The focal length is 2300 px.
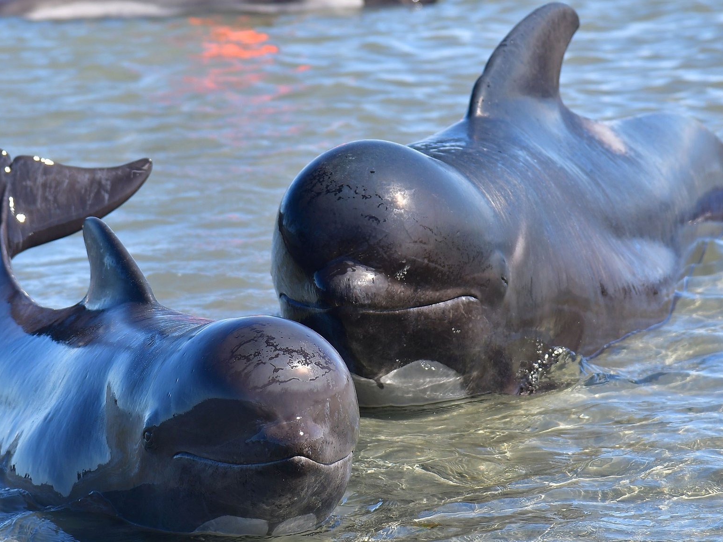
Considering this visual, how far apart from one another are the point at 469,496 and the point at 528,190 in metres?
2.74

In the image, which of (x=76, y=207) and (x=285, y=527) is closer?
(x=285, y=527)

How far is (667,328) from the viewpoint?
12413mm

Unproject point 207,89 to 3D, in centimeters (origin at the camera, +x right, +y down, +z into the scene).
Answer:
(-181, -214, 2707)

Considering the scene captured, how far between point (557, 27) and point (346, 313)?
4.81 metres

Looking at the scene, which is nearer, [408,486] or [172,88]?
[408,486]

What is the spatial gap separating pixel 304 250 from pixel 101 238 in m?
0.89

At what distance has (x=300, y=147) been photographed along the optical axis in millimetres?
21368

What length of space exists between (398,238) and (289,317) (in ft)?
2.30

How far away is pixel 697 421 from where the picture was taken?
9.79 metres

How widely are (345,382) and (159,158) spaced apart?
1401cm

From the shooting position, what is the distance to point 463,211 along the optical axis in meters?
9.42

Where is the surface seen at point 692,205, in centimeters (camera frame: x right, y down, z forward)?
(211, -42, 1469)

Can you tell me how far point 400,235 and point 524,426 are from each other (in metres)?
1.28

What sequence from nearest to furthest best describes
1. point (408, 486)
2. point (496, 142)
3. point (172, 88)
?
point (408, 486) < point (496, 142) < point (172, 88)

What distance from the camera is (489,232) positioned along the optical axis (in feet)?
31.9

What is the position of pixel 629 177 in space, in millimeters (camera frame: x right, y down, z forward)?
(1524, -532, 13114)

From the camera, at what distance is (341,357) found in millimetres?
8234

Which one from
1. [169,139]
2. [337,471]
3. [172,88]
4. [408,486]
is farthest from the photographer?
[172,88]

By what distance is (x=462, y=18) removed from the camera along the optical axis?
35.9 meters

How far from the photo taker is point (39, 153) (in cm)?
2136

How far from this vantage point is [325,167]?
9124mm

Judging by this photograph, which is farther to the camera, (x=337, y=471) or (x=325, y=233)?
(x=325, y=233)
